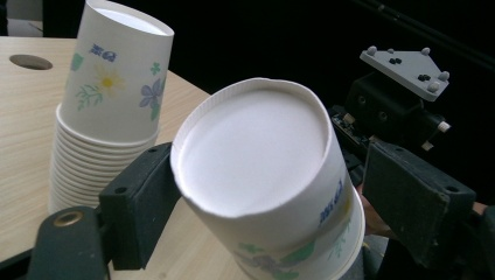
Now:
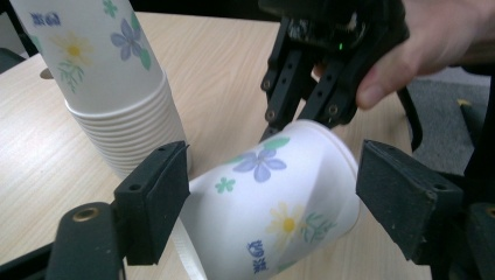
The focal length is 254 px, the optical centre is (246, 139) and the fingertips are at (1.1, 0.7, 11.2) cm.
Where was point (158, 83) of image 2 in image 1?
[150, 134]
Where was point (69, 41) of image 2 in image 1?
[109, 75]
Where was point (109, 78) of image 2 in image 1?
[118, 114]
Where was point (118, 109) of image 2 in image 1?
[103, 139]
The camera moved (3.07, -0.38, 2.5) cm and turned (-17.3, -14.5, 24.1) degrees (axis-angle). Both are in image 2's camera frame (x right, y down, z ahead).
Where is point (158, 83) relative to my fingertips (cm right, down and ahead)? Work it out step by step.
Same point in image 1: (150, 134)
Lens distortion: small
Corrected for the turn = (150, 134) rotated by (17.3, 14.5, -24.1) degrees = (206, 85)
Disparity in x = 206 − 158 = 48 px
Pixels from centre = 206 − 246 = -40 px
Depth = (focal length × move right − pixels from centre × move ahead) ÷ disparity = (254 × 3.07 − (-40) × 2.5) ÷ 48 = (779.78 − (-100)) ÷ 48 = 879.78 ÷ 48 = 18.3 cm
Right of the camera = (x − centre x) × depth ÷ focal length = (158 − 246) × 18.3 ÷ 254 = -6.3 cm
Down from the camera = (y − centre y) × depth ÷ focal length = (83 − 139) × 18.3 ÷ 254 = -4.0 cm
Offset = (right, down, depth) − fingertips = (-6.3, -4.0, 18.3) − (1.1, 0.7, 11.2) = (-7.4, -4.7, 7.1) cm
Between the fingers? no
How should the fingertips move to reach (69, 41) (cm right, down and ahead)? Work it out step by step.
Same point in image 1: (109, 75)
Lens distortion: small
Corrected for the turn = (109, 75) rotated by (17.3, 14.5, -24.1) degrees = (145, 50)
Disparity in x = 145 − 69 = 76 px
Pixels from centre = 145 − 246 = -101 px
Depth = (focal length × move right − pixels from centre × move ahead) ÷ disparity = (254 × 3.07 − (-101) × 2.5) ÷ 76 = (779.78 − (-252.5)) ÷ 76 = 1032.28 ÷ 76 = 13.6 cm
Right of the camera = (x − centre x) × depth ÷ focal length = (69 − 246) × 13.6 ÷ 254 = -9.5 cm
Down from the camera = (y − centre y) × depth ÷ focal length = (41 − 139) × 13.6 ÷ 254 = -5.2 cm
Offset = (right, down, depth) − fingertips = (-9.5, -5.2, 13.6) − (1.1, 0.7, 11.2) = (-10.6, -5.9, 2.4) cm
Between the fingers? no
